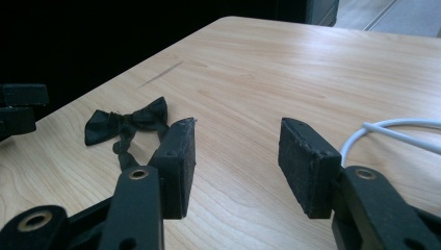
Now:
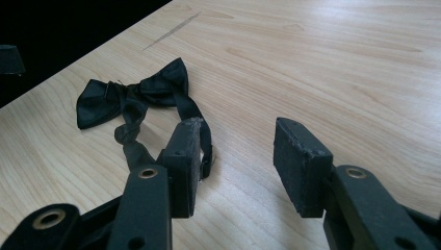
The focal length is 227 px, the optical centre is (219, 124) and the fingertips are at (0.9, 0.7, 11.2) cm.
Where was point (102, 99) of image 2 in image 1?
[104, 124]
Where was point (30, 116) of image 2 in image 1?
[47, 135]
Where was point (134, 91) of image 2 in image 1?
[128, 119]
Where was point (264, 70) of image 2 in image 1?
[222, 107]
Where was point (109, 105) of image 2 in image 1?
[109, 129]
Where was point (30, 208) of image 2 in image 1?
[48, 199]
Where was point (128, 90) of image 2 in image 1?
[124, 118]
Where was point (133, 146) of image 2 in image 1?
[125, 155]
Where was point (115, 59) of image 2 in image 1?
[115, 95]
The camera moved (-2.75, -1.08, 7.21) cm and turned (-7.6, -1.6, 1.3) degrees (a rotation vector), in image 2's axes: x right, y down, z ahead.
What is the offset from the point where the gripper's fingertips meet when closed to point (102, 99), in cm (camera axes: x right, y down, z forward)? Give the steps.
In image 1: (104, 124)
Lens distortion: small
With the camera's turn undone = (104, 124) rotated by (7.6, 1.6, -1.3) degrees = (111, 96)
Disparity in x = 111 − 102 = 9 px, too small to triangulate
Depth by eye ≈ 18.6 cm
Right of the camera = (x − centre x) × depth / focal length = (102 − 219) × 18.6 / 227 = -9.6 cm
Down from the camera = (y − centre y) × depth / focal length = (99 − 124) × 18.6 / 227 = -2.0 cm
From the fingertips = (right, down, depth) − fingertips = (-9.6, -2.0, 18.6) − (0.9, 0.7, 11.2) = (-10.5, -2.7, 7.4) cm
Would closing now pinch that exact spot? no
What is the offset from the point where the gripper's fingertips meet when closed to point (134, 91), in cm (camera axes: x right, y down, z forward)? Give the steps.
In image 1: (128, 119)
Lens distortion: small
With the camera's turn undone = (128, 119) rotated by (7.6, 1.6, -1.3) degrees = (134, 91)
Disparity in x = 134 − 134 = 0 px, too small to triangulate
Depth by eye ≈ 18.0 cm
Right of the camera = (x − centre x) × depth / focal length = (134 − 219) × 18.0 / 227 = -6.7 cm
Down from the camera = (y − centre y) × depth / focal length = (91 − 124) × 18.0 / 227 = -2.6 cm
From the fingertips = (right, down, depth) − fingertips = (-6.7, -2.6, 18.0) − (0.9, 0.7, 11.2) = (-7.6, -3.3, 6.8) cm
Would closing now pinch that exact spot? no
